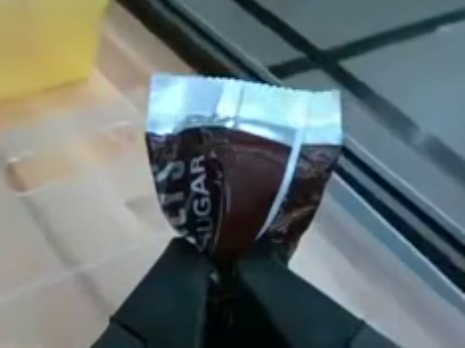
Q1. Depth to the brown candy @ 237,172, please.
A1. 100mm

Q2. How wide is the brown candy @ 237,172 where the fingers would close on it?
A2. 28mm

